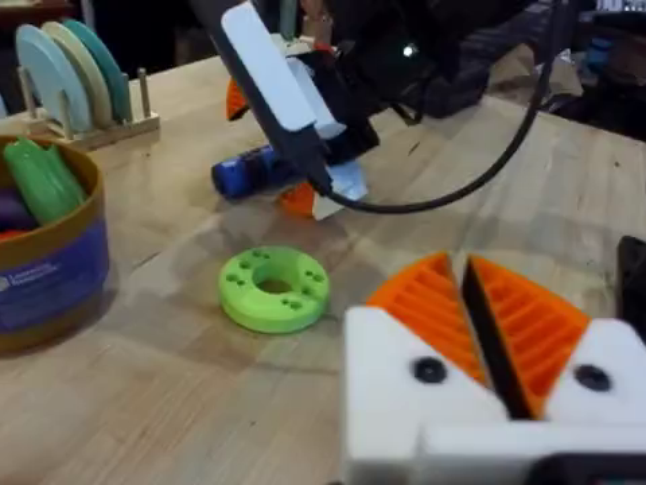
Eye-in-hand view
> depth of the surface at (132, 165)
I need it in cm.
Around 55.0 cm.
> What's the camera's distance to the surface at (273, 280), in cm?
Around 41.7 cm.
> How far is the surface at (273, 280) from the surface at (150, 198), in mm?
Around 175 mm.
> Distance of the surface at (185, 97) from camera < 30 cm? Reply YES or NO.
NO.
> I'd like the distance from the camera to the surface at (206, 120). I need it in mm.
Around 668 mm.
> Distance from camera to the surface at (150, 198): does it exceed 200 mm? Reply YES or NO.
YES.
